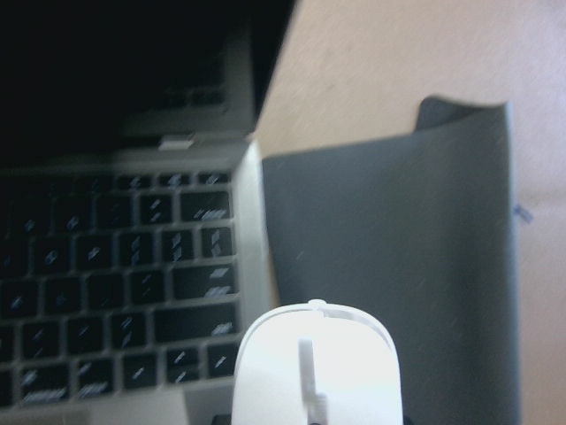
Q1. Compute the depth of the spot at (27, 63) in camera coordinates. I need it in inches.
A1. 5.0 inches

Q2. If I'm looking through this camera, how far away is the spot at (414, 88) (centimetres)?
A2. 25.0 centimetres

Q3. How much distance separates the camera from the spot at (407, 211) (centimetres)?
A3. 23.1 centimetres

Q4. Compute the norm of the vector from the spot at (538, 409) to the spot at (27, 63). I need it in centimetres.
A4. 28.6 centimetres

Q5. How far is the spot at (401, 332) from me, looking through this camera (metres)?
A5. 0.217 metres

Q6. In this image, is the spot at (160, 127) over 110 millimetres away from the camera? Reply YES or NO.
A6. YES

